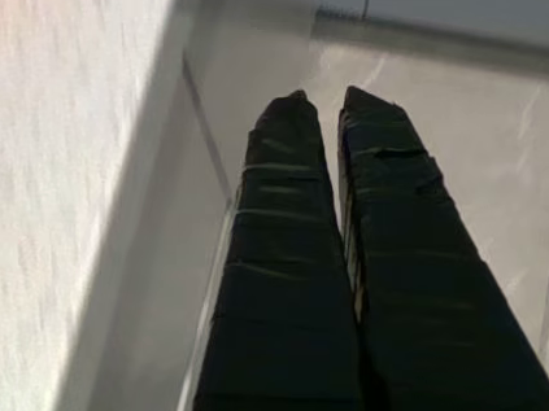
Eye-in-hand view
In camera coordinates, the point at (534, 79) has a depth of 116.4 centimetres.
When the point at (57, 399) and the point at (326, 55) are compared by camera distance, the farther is the point at (326, 55).
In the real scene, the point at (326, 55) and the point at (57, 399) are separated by 97.4 centimetres, point to point.
